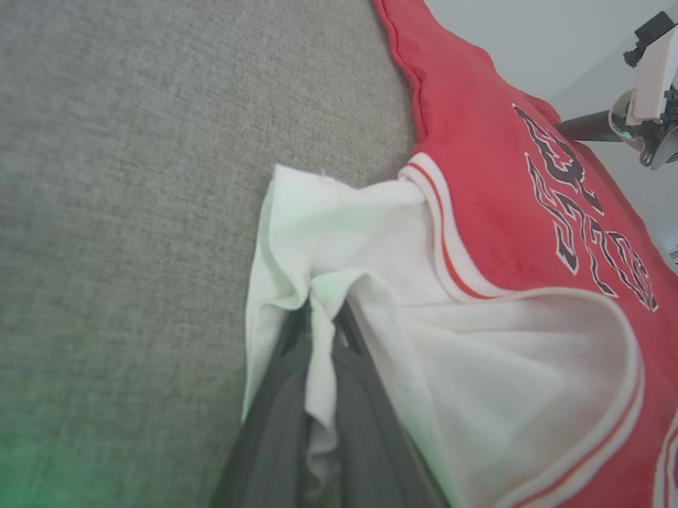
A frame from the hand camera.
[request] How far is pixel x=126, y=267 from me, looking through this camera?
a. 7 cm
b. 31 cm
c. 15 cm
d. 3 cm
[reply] a.
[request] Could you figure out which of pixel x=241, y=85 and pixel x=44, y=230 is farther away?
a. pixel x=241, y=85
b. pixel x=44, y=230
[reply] a.
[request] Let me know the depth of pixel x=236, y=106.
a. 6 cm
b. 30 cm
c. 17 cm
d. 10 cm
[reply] d.
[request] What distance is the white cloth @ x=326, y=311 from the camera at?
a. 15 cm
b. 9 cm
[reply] b.
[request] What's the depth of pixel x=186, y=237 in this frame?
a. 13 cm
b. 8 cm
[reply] b.
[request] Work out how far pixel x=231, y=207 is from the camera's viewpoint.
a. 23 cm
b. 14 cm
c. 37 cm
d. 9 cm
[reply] d.
